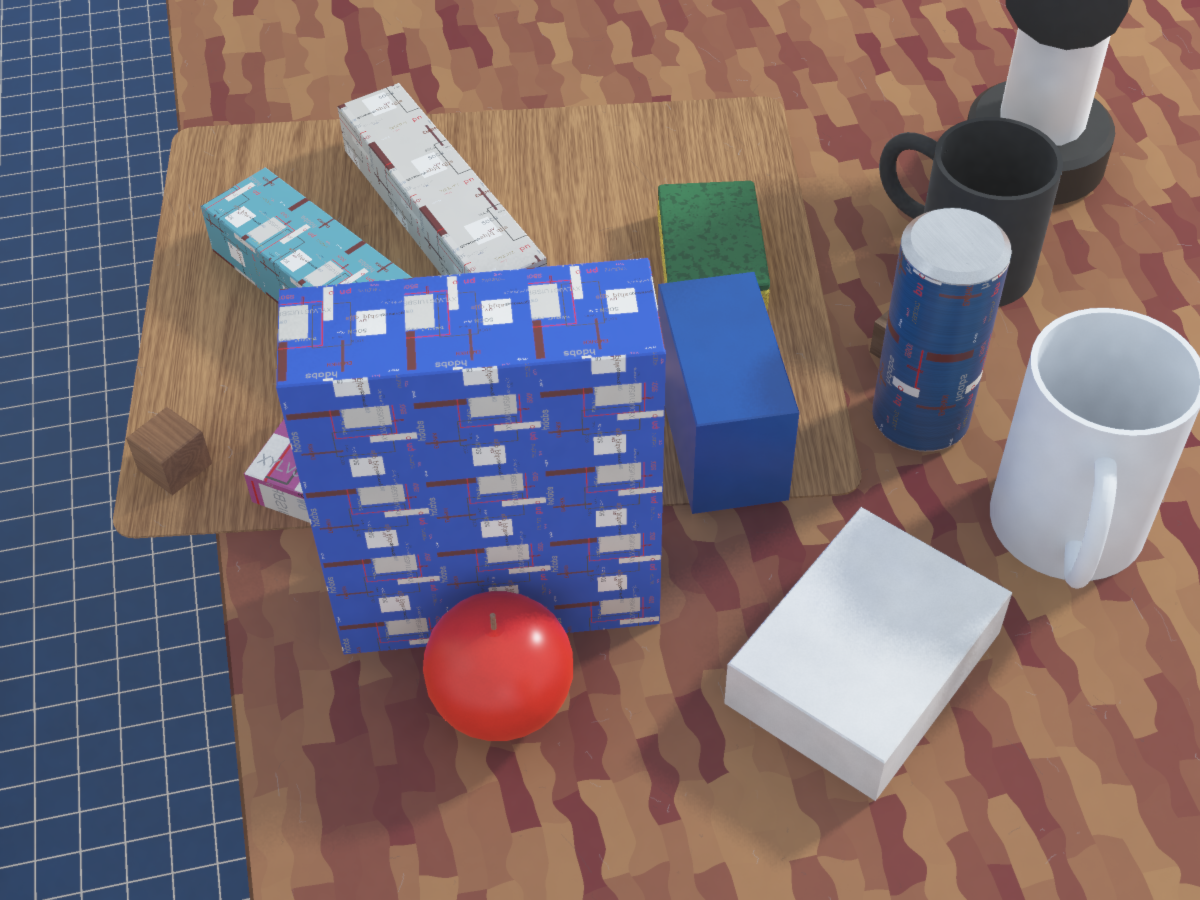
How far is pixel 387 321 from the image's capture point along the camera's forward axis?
2.210 ft

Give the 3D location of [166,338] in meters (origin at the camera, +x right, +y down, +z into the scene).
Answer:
(-0.250, -0.064, 0.942)

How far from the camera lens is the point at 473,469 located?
70.5cm

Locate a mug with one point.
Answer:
(989,170)

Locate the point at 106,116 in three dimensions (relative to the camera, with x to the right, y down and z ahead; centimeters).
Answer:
(-69.8, -47.2, 231.2)

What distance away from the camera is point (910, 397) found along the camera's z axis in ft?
2.78

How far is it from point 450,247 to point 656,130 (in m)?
0.19

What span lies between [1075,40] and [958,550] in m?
0.30

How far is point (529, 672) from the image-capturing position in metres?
0.73

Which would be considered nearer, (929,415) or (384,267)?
(929,415)

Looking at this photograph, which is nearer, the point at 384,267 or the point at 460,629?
the point at 460,629

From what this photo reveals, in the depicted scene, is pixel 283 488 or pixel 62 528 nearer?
pixel 283 488

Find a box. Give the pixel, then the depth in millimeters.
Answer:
[727, 393], 812 millimeters

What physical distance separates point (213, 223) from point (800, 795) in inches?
18.86

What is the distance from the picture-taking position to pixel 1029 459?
0.79 metres

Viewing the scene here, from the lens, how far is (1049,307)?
94.9 cm

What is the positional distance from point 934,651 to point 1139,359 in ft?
0.59

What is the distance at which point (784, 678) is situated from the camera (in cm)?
75.0

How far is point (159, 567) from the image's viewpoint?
181.3cm
